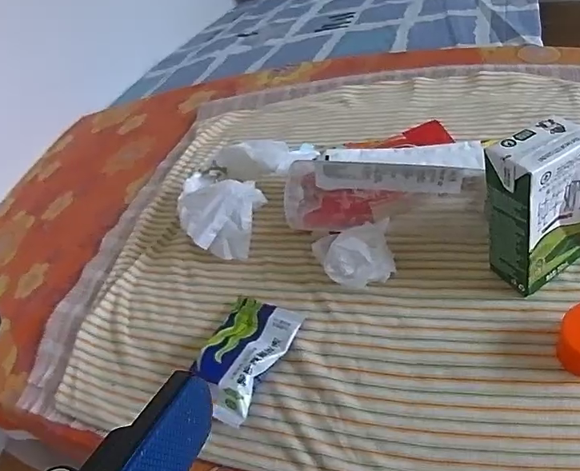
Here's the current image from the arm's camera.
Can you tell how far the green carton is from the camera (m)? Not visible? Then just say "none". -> About 0.260 m from the camera.
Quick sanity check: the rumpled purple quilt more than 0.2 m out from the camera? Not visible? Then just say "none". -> none
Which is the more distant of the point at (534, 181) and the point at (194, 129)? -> I'd go with the point at (194, 129).
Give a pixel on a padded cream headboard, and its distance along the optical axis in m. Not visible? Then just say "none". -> none
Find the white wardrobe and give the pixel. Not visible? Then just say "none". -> none
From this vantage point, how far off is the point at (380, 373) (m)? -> The point at (380, 373) sits about 0.306 m away.
